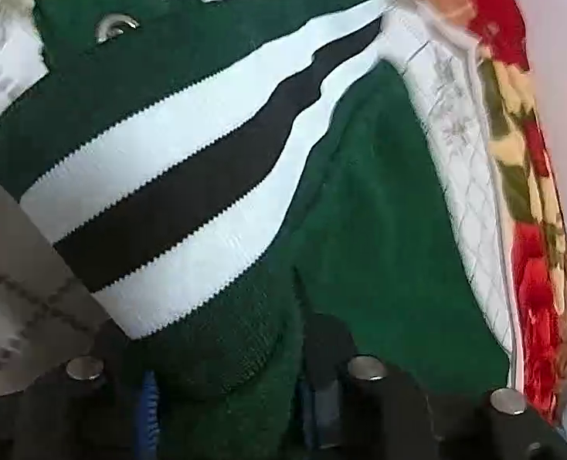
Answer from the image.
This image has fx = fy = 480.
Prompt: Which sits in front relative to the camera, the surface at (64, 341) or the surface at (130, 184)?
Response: the surface at (130, 184)

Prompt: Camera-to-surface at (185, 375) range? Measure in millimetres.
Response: 78 millimetres

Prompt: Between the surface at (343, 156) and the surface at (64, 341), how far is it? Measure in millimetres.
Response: 149 millimetres

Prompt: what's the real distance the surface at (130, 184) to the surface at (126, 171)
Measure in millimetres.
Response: 2 millimetres

